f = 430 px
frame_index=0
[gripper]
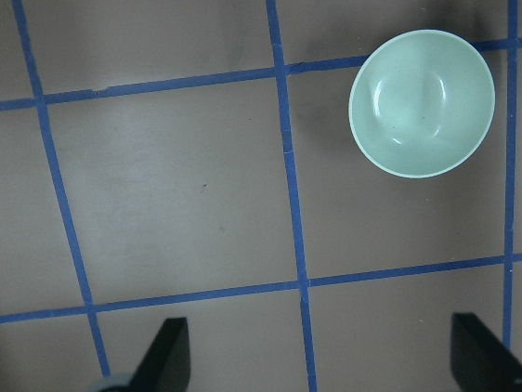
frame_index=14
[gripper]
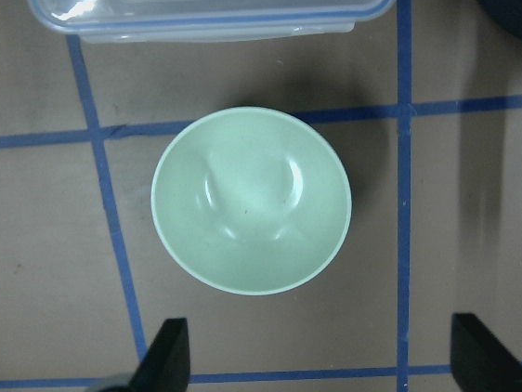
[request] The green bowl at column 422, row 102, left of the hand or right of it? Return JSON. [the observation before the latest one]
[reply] {"value": "right"}
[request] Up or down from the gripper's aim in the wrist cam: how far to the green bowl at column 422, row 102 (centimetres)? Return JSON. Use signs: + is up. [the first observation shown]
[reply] {"up_cm": 9.4}
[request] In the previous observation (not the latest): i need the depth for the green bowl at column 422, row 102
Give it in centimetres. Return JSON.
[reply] {"value_cm": 44.4}
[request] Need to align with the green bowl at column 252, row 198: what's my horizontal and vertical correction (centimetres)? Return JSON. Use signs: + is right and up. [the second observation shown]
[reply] {"right_cm": -3.9, "up_cm": 1.4}
